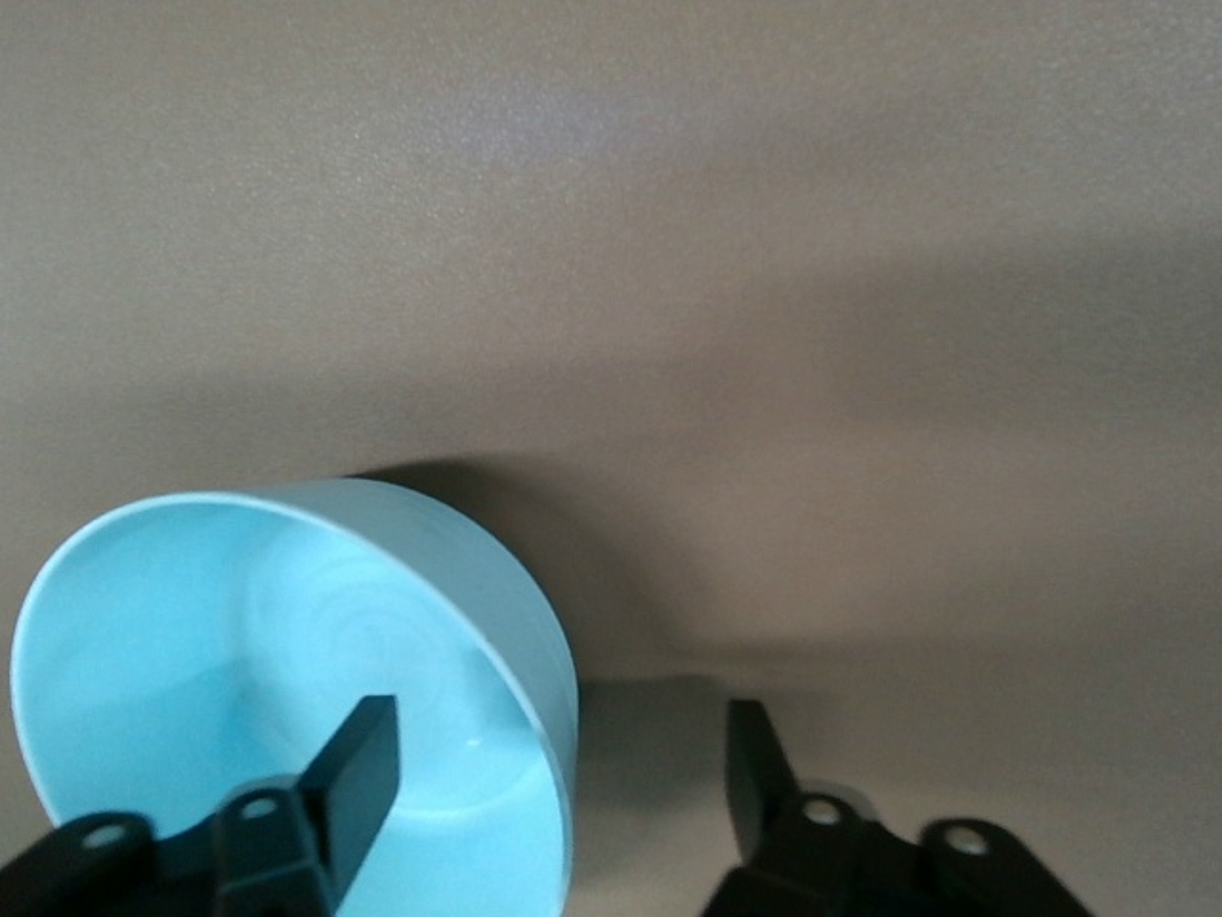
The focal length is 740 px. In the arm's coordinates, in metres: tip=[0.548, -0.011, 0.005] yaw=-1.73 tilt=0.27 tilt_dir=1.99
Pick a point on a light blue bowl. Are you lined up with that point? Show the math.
Light blue bowl: at (230, 650)
Going straight down, the gripper lands at: (579, 705)
Gap right in the image ≈ -0.090 m
Gap up in the image ≈ 0.007 m
Image right, in the arm's axes = (cos(yaw), sin(yaw)) = (cos(-1.73), sin(-1.73)) = (-0.159, -0.987)
Image up, in the arm's axes = (-sin(yaw), cos(yaw)) = (0.987, -0.159)
Move = gap right × image right + gap up × image up = -0.090 × (-0.159, -0.987) + 0.007 × (0.987, -0.159) = (0.021, 0.088) m
Goal = tip + move = (0.548, -0.011) + (0.021, 0.088) = (0.569, 0.077) m
Length of the move = √(0.021² + 0.088²) = 0.090 m
Lined up (within 0.02 m)? 0.090 ≥ 0.02, so no
